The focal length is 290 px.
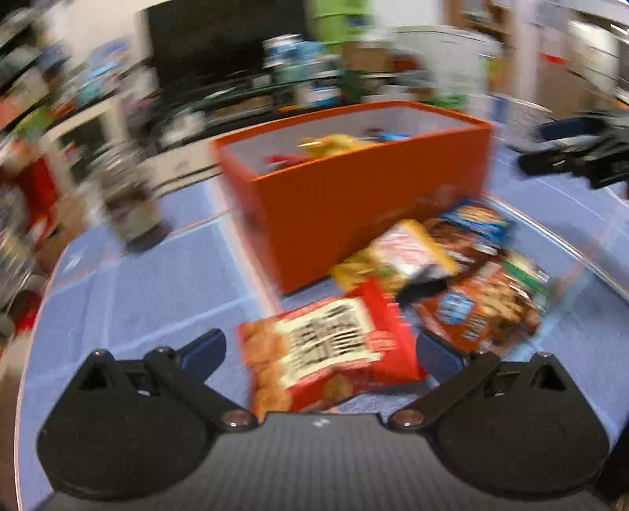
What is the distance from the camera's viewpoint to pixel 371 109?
368 mm

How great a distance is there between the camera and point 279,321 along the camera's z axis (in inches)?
7.44

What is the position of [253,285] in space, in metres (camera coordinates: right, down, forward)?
(-0.063, 0.022, 0.252)

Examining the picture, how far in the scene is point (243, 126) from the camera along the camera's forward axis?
134.2 centimetres

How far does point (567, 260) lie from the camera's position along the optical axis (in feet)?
0.76

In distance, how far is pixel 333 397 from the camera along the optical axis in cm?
15.2

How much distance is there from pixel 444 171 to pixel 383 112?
17.9cm

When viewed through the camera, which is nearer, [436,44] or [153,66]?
[153,66]

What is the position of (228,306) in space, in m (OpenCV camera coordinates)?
(-0.082, 0.039, 0.235)

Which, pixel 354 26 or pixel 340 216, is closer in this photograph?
pixel 340 216

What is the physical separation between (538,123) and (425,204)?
41.7cm

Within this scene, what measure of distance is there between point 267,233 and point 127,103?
1.55 m

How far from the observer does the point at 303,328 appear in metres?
0.18

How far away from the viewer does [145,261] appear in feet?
0.98

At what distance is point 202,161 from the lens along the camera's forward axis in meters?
1.34

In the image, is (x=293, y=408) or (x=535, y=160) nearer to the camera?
(x=293, y=408)

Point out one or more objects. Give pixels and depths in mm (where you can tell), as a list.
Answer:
- yellow bag (396,256): 206 mm
- clear bottle (129,204)
- orange box (377,204): 235 mm
- red snack bag (333,354): 160 mm
- blue table cloth (149,275): 279 mm

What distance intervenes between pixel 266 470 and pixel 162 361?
0.06 m
